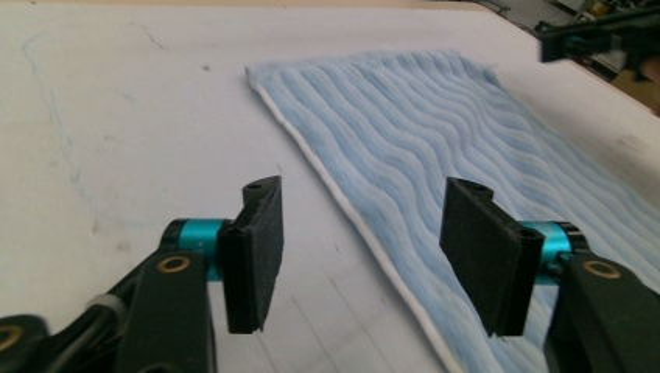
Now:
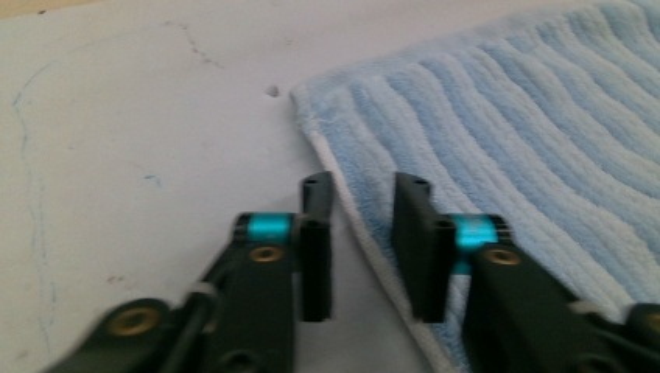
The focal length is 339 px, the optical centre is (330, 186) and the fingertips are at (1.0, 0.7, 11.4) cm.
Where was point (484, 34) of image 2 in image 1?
[353, 58]
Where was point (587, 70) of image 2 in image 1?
[407, 82]
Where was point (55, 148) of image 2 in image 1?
[58, 76]
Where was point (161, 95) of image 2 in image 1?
[129, 60]
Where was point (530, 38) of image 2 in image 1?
[377, 63]
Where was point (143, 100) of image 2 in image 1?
[118, 60]
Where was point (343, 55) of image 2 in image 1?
[251, 57]
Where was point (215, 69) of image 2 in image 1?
[166, 51]
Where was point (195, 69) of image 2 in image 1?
[152, 49]
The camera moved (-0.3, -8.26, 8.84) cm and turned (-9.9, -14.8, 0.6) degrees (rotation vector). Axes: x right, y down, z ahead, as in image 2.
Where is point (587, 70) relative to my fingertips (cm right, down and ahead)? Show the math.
In image 1: (407, 82)
Lens distortion: small
With the camera's turn undone = (407, 82) rotated by (9.9, 14.8, -0.6) degrees = (516, -3)
Parallax in y = -3 − 70 = -73 px
Pixels from centre = -3 − 186 = -189 px
Depth = (focal length × move down − pixels from centre × move ahead) ÷ parallax = (339 × (-8.26) − (-189) × 8.84) ÷ (-73) = (-2800.14 − (-1670.76)) ÷ (-73) = -1129.38 ÷ (-73) = 15.5 cm
Right of the camera ≈ 11.9 cm
Down from the camera ≈ -5.4 cm
Offset = (right, down, depth) − fingertips = (11.9, -5.4, 15.5) − (1.0, 0.7, 11.4) = (10.9, -6.1, 4.1) cm
Would closing now pinch that exact spot? no
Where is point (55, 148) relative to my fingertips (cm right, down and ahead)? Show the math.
In image 1: (58, 76)
Lens distortion: small
With the camera's turn undone = (58, 76) rotated by (9.9, 14.8, -0.6) degrees = (166, 32)
Parallax in y = 32 − 148 = -116 px
Pixels from centre = 32 − 186 = -154 px
Depth = (focal length × move down − pixels from centre × move ahead) ÷ parallax = (339 × (-8.26) − (-154) × 8.84) ÷ (-116) = (-2800.14 − (-1361.36)) ÷ (-116) = -1438.78 ÷ (-116) = 12.4 cm
Right of the camera = (x − centre x) × depth ÷ focal length = (55 − 330) × 12.4 ÷ 339 = -10.1 cm
Down from the camera = (y − centre y) × depth ÷ focal length = (148 − 186) × 12.4 ÷ 339 = -1.4 cm
Offset = (right, down, depth) − fingertips = (-10.1, -1.4, 12.4) − (1.0, 0.7, 11.4) = (-11.1, -2.1, 1.0) cm
Would closing now pinch that exact spot? no
